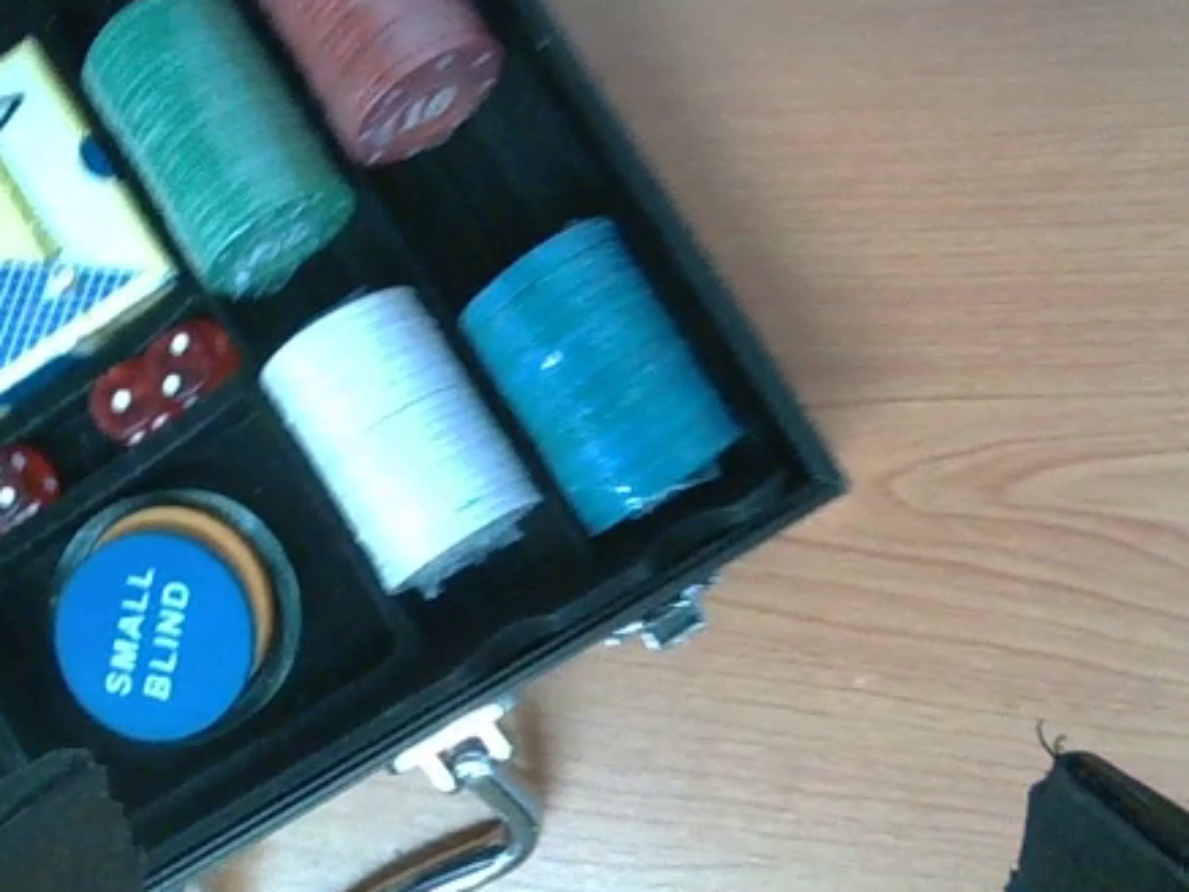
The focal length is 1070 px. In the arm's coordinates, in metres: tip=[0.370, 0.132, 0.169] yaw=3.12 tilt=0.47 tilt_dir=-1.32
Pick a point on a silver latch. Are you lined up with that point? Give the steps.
Silver latch: pixel (678, 621)
Spot straight below the gripper: (655, 594)
Gap right in the picture: about 0.004 m
Gap up in the picture: about -0.006 m
Picture right, in the arm's axes = (cos(yaw), sin(yaw)) = (cos(3.12), sin(3.12)) = (-1.000, 0.022)
Picture up, in the arm's axes = (-sin(yaw), cos(yaw)) = (-0.022, -1.000)
Move = gap right * picture right + gap up * picture up = 0.004 * (-1.000, 0.022) + (-0.006) * (-0.022, -1.000) = (-0.004, 0.006) m
New position = tip + move = (0.370, 0.132) + (-0.004, 0.006) = (0.366, 0.138) m
Distance to move = sqrt((-0.004)^2 + 0.006^2) = 0.007 m
Lined up (within 0.02 m)? 0.007 < 0.02, so yes
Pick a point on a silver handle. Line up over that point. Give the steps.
Silver handle: pixel (420, 887)
Spot straight below the gripper: (655, 594)
Gap right in the picture: about -0.057 m
Gap up in the picture: about -0.076 m
Picture right, in the arm's axes = (cos(yaw), sin(yaw)) = (cos(3.12), sin(3.12)) = (-1.000, 0.022)
Picture up, in the arm's axes = (-sin(yaw), cos(yaw)) = (-0.022, -1.000)
Move = gap right * picture right + gap up * picture up = -0.057 * (-1.000, 0.022) + (-0.076) * (-0.022, -1.000) = (0.059, 0.075) m
New position = tip + move = (0.370, 0.132) + (0.059, 0.075) = (0.429, 0.207) m
Distance to move = sqrt(0.059^2 + 0.075^2) = 0.095 m
Already lined up (within 0.02 m)? 0.095 >= 0.02, so no
